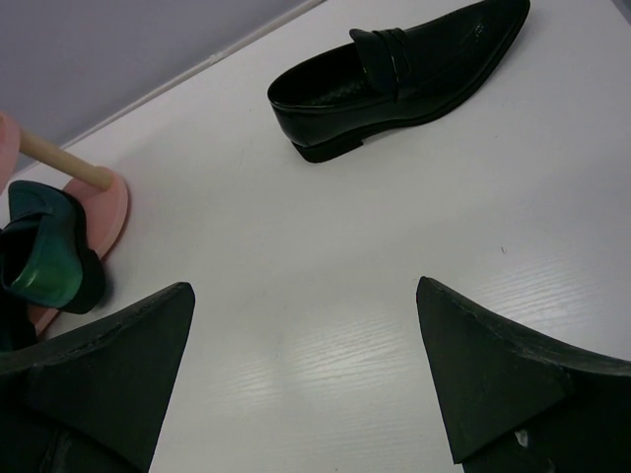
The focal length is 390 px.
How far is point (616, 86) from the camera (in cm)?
38.1
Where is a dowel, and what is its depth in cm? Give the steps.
Position in the image: (34, 147)
Opposite edges: (20, 140), (110, 184)
Span in the image = sqrt((110 - 20)^2 + (184 - 140)^2) = 100 px
True span ≈ 13.7 cm
Distance from the camera = focal length * true span / span in the image = 390 * 13.7 / 100 = 53.4 cm
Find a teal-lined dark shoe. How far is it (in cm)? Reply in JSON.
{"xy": [51, 270], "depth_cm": 49.8}
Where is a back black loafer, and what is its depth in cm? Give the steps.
Position in the image: (395, 79)
Opposite edges: (278, 118), (521, 27)
Span in the image = sqrt((521 - 278)^2 + (118 - 27)^2) = 259 px
True span ≈ 27.8 cm
Distance from the camera = focal length * true span / span in the image = 390 * 27.8 / 259 = 41.9 cm
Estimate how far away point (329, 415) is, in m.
0.40
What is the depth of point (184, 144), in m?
0.62
